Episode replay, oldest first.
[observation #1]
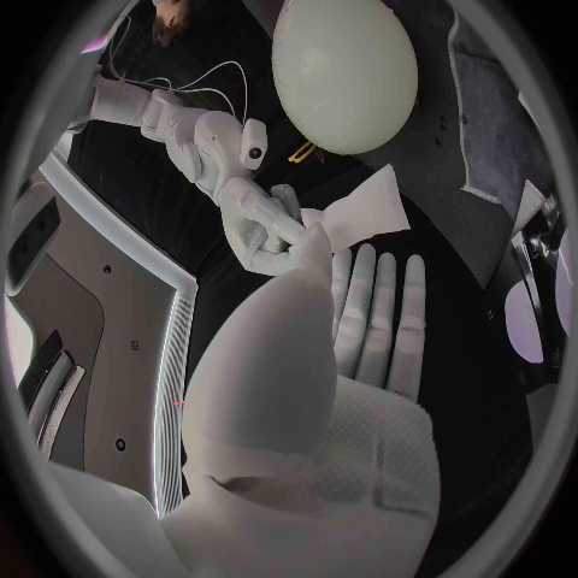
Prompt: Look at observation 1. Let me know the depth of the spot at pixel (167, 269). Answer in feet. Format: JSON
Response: {"answer_ft": 4.1}

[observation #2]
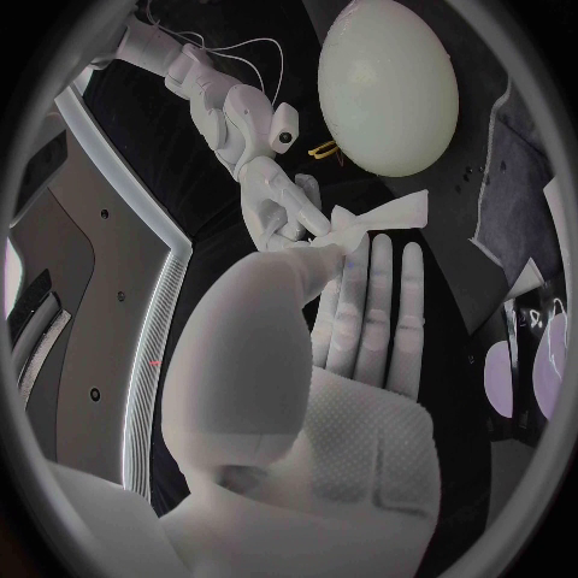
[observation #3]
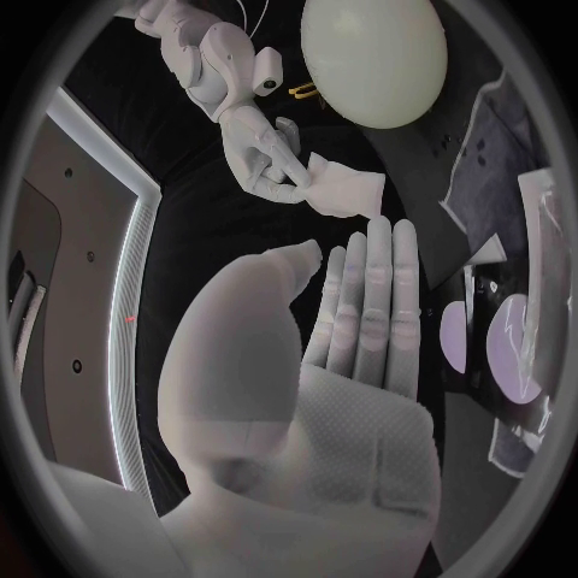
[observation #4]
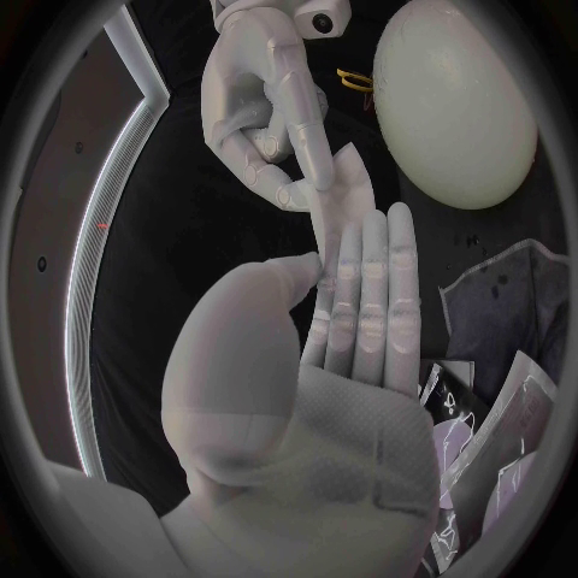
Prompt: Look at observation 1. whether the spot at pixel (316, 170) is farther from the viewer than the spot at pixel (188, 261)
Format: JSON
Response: {"answer": false}

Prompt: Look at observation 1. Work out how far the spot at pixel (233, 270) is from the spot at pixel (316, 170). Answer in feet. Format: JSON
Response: {"answer_ft": 2.6}

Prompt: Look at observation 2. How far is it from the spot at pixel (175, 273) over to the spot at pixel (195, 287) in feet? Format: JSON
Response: {"answer_ft": 1.0}

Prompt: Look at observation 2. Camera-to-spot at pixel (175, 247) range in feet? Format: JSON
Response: {"answer_ft": 4.1}

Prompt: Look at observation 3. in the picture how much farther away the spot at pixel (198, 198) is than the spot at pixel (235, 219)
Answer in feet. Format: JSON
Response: {"answer_ft": 0.4}

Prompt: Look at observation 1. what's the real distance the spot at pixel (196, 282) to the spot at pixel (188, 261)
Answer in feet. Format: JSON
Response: {"answer_ft": 0.6}

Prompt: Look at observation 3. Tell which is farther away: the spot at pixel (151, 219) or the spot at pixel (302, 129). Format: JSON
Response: {"answer": "spot at pixel (151, 219)"}

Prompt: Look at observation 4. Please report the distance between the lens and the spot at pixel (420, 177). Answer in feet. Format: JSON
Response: {"answer_ft": 0.4}

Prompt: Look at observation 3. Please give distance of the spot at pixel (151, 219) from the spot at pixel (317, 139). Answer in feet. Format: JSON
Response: {"answer_ft": 4.4}

